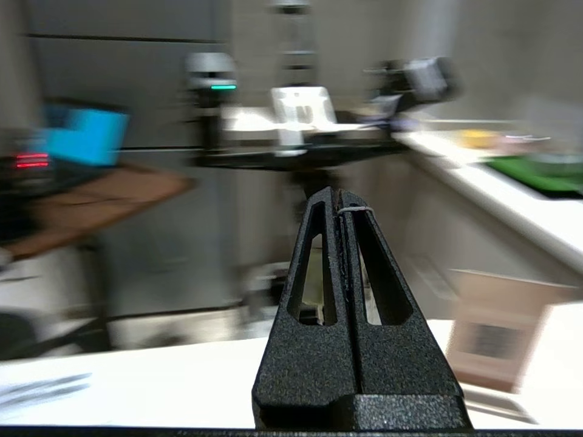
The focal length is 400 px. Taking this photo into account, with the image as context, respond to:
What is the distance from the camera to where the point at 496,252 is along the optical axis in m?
1.067

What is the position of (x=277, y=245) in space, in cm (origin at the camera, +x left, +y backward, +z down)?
(6.3, -190.8, 13.3)

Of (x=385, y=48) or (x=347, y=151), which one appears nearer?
(x=347, y=151)

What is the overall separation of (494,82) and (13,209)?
1722mm

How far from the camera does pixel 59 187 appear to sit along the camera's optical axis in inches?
42.12

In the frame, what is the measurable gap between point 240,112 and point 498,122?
1164mm

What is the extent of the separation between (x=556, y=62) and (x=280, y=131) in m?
1.100

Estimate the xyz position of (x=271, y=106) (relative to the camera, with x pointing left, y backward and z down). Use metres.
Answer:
(0.101, -2.016, -0.566)

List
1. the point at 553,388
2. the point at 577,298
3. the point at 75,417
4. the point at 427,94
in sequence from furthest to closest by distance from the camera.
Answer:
the point at 427,94 > the point at 577,298 > the point at 553,388 > the point at 75,417

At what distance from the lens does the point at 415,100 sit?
1255 millimetres

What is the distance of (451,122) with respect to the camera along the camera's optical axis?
1665 millimetres

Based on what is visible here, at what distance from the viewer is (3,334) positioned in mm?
804

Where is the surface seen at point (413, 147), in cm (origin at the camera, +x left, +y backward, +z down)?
(-45.5, -146.1, -26.2)

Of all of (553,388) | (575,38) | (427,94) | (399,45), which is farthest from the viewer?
(399,45)

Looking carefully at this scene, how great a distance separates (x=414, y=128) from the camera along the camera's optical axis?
167.8 centimetres

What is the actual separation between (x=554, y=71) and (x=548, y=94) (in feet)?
0.283

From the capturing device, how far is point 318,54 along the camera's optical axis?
6.558ft

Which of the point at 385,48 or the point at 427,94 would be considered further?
the point at 385,48

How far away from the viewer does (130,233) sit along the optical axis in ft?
5.643

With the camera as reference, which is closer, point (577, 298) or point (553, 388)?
point (553, 388)

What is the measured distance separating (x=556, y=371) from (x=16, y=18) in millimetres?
1685

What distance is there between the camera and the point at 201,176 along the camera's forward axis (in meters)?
1.662

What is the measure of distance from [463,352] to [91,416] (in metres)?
0.410
